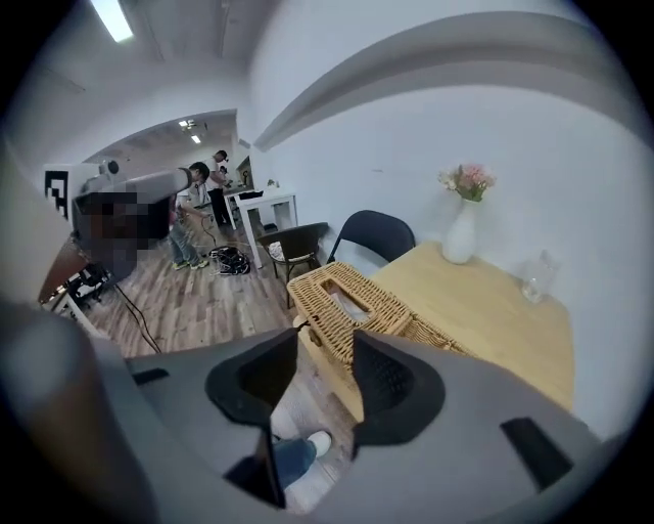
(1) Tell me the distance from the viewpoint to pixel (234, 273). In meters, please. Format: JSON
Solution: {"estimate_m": 1.79}
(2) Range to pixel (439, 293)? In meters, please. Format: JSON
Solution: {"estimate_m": 0.37}
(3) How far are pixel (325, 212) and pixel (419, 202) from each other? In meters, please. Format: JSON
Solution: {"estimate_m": 0.83}
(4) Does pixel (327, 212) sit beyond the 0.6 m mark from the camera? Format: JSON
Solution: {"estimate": true}
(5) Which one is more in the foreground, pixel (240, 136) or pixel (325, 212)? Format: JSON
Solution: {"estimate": "pixel (325, 212)"}
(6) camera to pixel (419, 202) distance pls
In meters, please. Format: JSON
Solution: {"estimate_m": 0.61}
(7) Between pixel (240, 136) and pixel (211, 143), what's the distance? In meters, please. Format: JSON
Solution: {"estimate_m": 4.30}
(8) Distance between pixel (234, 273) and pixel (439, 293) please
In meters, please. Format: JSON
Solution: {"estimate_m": 2.05}
